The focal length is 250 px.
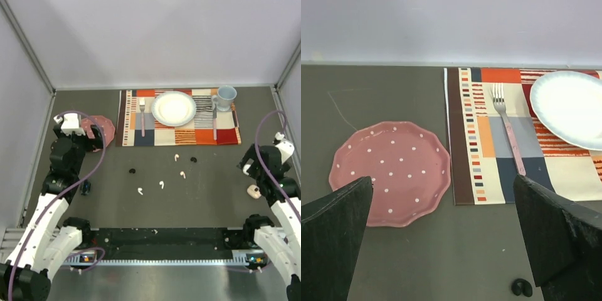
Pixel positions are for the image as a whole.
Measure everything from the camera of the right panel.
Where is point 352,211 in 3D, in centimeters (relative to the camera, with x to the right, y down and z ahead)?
(-4.9, 3.0, 11.7)

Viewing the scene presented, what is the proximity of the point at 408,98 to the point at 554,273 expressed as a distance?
0.467m

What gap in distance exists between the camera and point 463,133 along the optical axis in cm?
47.9

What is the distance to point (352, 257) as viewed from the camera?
0.117m

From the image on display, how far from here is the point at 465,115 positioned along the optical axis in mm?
504

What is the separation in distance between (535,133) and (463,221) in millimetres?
236

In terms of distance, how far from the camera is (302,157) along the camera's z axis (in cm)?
41.9

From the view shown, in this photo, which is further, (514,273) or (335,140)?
(335,140)

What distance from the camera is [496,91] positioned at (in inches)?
21.36

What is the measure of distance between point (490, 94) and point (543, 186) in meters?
0.227

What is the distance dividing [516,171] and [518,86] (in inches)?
8.65

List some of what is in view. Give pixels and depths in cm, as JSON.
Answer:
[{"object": "pink dotted plate", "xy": [390, 172], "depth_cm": 40.9}, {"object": "fork", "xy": [507, 125], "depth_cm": 49.2}]

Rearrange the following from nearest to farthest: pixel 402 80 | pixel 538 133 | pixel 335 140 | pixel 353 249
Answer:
1. pixel 353 249
2. pixel 335 140
3. pixel 538 133
4. pixel 402 80

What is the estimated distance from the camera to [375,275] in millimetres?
333

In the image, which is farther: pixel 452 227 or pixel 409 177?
pixel 409 177

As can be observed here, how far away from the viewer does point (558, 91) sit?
53.3 cm

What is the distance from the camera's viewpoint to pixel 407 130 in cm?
45.4

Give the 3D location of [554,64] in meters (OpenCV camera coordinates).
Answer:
(0.266, -0.221, 0.642)
